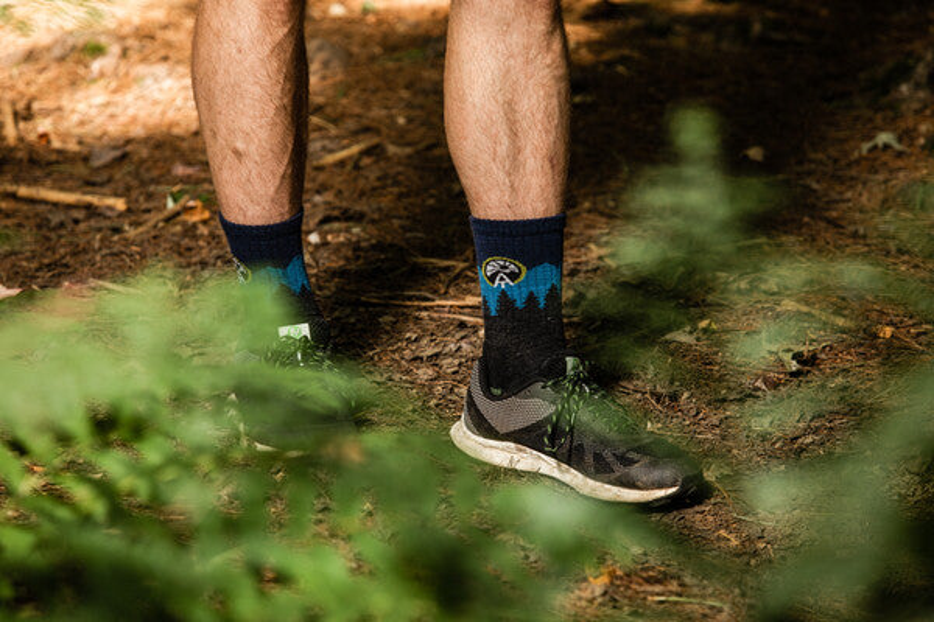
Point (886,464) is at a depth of 4.0 feet.
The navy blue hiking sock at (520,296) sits 4.1 feet from the camera.
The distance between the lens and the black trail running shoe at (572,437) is 4.1 feet.
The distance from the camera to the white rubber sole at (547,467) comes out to 4.1 feet.
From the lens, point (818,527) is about 3.8 feet away.
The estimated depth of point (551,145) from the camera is 4.1 feet.
